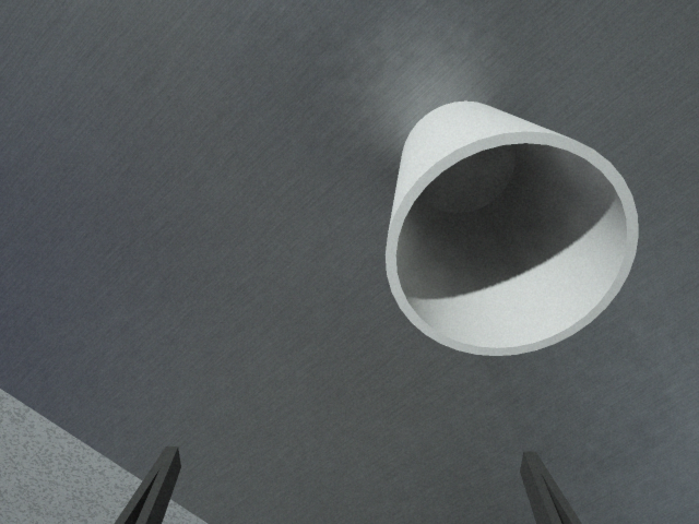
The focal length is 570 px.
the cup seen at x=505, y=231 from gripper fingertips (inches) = 4.8
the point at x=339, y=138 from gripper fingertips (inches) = 5.4
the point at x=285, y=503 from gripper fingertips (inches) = 8.8
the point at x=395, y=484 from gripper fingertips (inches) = 8.2
